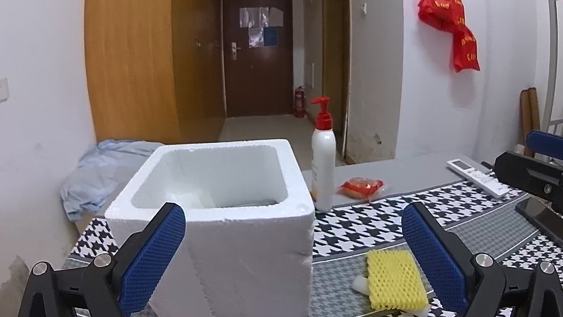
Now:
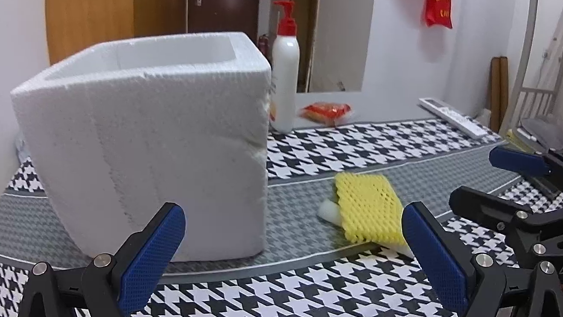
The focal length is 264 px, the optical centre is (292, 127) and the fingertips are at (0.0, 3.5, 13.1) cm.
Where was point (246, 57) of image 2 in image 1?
[295, 194]
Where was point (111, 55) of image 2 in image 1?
[174, 161]
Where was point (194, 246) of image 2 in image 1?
[254, 315]
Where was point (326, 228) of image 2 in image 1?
[358, 298]
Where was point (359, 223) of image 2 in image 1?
[382, 296]
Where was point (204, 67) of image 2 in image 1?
[267, 211]
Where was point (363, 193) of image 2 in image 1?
[389, 269]
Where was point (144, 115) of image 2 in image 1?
[225, 243]
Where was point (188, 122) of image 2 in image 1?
[257, 246]
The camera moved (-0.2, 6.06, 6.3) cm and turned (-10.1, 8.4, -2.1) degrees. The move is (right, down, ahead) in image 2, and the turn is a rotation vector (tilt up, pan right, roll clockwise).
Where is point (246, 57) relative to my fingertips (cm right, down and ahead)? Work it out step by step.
Match in image 1: (295, 194)
Lens distortion: small
Without the rotation = (295, 194) rotated by (10.1, -8.4, 2.1) degrees = (255, 146)
Parallax in y = 146 - 57 = 89 px
Pixels from centre = 146 - 127 = 19 px
Depth = (focal length · move down - pixels from centre · move ahead) / parallax = (264 · 6.06 - 19 · 6.3) / 89 = (1599.84 - 119.7) / 89 = 1480.14 / 89 = 16.6 cm
Right of the camera = (x - centre x) · depth / focal length = (246 - 292) · 16.6 / 264 = -2.9 cm
Down from the camera = (y - centre y) · depth / focal length = (57 - 127) · 16.6 / 264 = -4.4 cm
Offset = (right, down, depth) - fingertips = (-2.9, -4.4, 16.6) - (0.0, 3.5, 13.1) = (-2.9, -7.9, 3.5) cm
Between the fingers? no
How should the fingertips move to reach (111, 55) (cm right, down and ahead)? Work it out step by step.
Match in image 1: (174, 161)
Lens distortion: too large to triangulate
Depth ≈ 22.9 cm
Right of the camera ≈ -19.7 cm
Down from the camera ≈ -7.8 cm
Offset = (right, down, depth) - fingertips = (-19.7, -7.8, 22.9) - (0.0, 3.5, 13.1) = (-19.7, -11.3, 9.8) cm
Between the fingers? no
